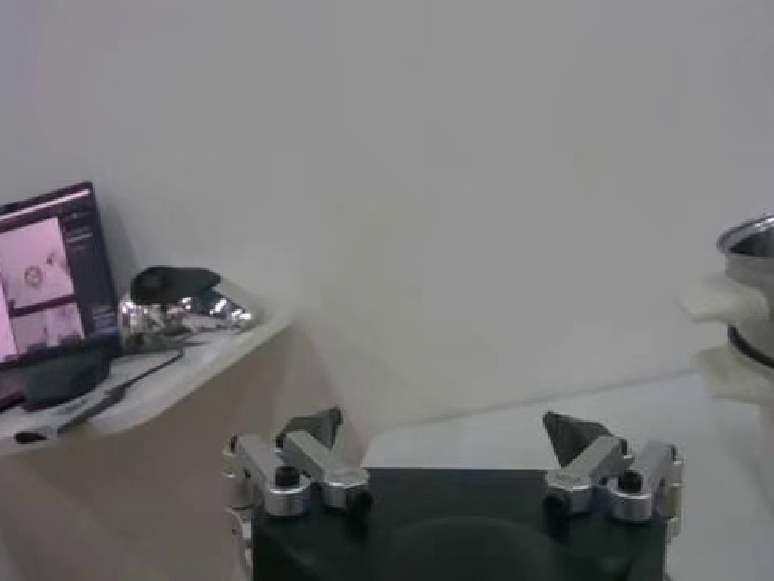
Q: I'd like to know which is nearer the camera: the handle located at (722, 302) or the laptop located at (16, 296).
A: The handle is closest.
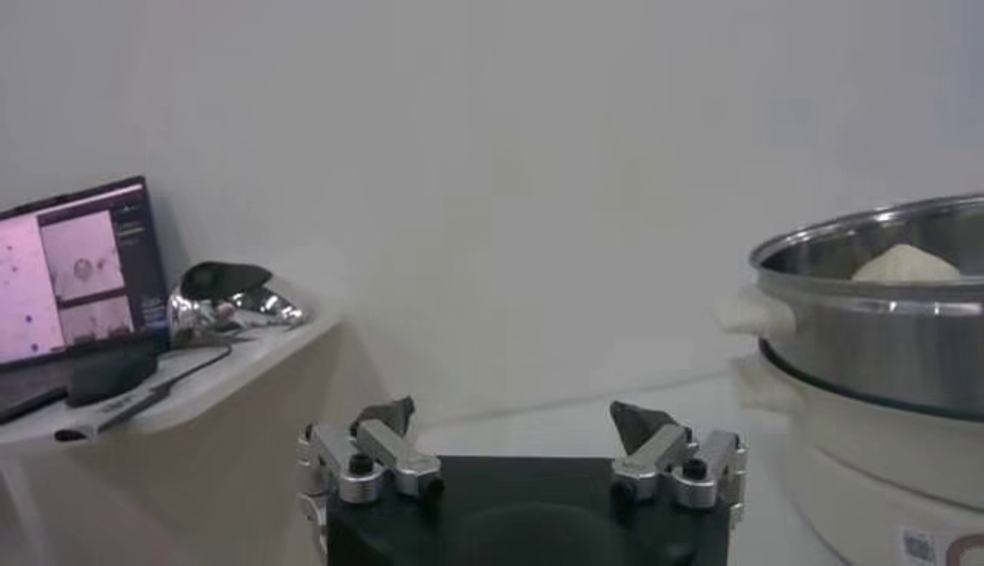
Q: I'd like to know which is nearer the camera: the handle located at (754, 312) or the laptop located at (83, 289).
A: The handle is closest.
